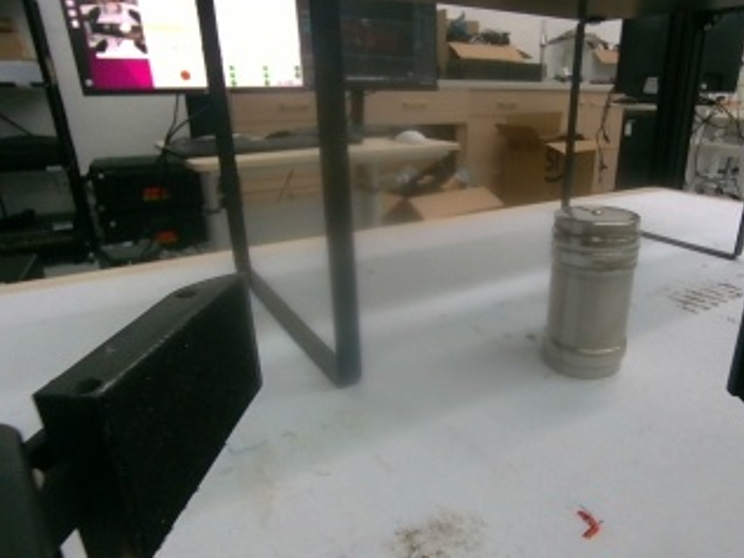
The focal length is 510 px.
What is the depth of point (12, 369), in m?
0.255
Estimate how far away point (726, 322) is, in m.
0.317
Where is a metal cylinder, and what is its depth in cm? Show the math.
Location: (594, 235)
Endpoints: (550, 287), (630, 295)
Size in pixels = √((630 − 550)² + (295 − 287)²) = 80 px
Actual size ≈ 3.7 cm
Depth = focal length × actual size / size in pixels = 510 × 3.7 / 80 = 23.6 cm
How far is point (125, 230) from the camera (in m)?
2.384
